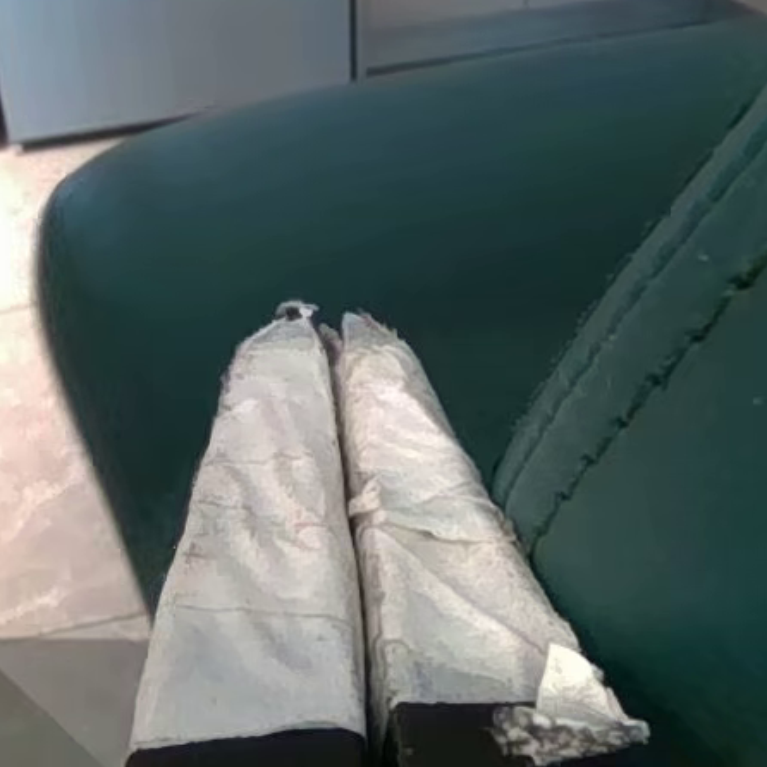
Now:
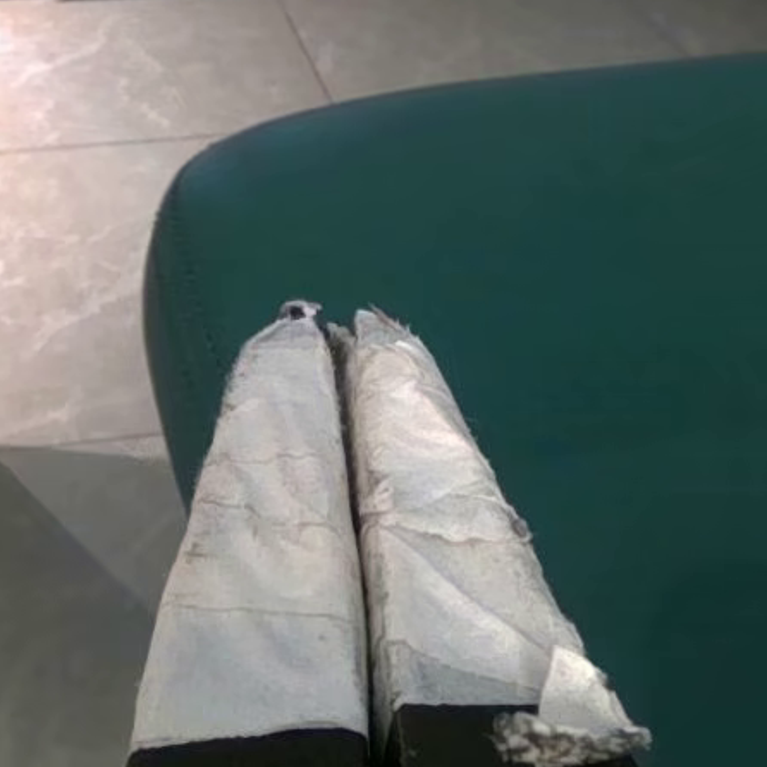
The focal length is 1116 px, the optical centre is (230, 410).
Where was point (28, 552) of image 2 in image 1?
[23, 759]
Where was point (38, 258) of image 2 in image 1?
[14, 427]
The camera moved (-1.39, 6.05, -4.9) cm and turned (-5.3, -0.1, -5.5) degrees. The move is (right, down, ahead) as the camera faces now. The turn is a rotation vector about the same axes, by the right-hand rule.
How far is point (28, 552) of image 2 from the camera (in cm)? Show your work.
Match in image 1: (23, 759)
Lens distortion: small
Without the rotation = (23, 759) rotated by (5.3, 0.1, 5.5) degrees = (3, 628)
Shift in y = 628 - 552 = 76 px
Pixels from centre = 628 - 410 = 218 px
Depth = (focal length × move down - pixels from centre × move ahead) / shift = (1116 × 6.05 - 218 × (-4.9)) / 76 = (6751.8 - (-1068.2)) / 76 = 7820 / 76 = 102.9 cm
